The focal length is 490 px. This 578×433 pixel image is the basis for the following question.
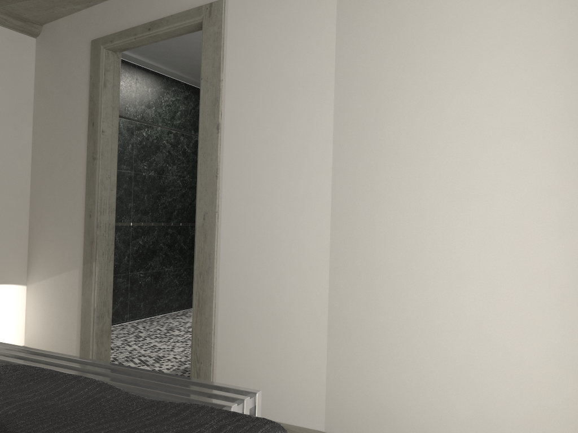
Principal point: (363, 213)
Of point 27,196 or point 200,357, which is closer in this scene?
point 200,357

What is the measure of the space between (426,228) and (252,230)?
42.9 inches

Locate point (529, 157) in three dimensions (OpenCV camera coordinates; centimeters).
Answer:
(73, -24, 216)

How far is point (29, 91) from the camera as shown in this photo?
4.29 m

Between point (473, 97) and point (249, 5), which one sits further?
point (249, 5)

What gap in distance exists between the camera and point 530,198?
2152 mm

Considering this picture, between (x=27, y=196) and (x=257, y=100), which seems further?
(x=27, y=196)

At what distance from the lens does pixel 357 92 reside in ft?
8.71

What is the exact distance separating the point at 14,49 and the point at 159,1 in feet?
5.67

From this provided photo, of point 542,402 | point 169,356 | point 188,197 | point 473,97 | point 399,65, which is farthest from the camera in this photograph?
point 188,197

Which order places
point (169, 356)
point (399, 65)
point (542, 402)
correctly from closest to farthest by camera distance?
point (542, 402) < point (399, 65) < point (169, 356)

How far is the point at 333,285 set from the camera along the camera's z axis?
270 centimetres

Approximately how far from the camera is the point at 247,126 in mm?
2953

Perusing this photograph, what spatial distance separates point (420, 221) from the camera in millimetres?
2432

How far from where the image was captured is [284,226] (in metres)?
2.84

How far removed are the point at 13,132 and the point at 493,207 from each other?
4.10 meters

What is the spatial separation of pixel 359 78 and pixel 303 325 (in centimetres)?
140

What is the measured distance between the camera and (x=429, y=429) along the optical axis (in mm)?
2375

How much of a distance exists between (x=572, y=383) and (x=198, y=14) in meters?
2.97

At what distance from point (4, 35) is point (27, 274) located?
6.64 ft

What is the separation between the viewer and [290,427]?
9.04ft

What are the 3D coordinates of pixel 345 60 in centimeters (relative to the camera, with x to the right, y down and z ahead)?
(-10, -84, 270)

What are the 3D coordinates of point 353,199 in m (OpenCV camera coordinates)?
(-0.05, -0.07, 2.65)
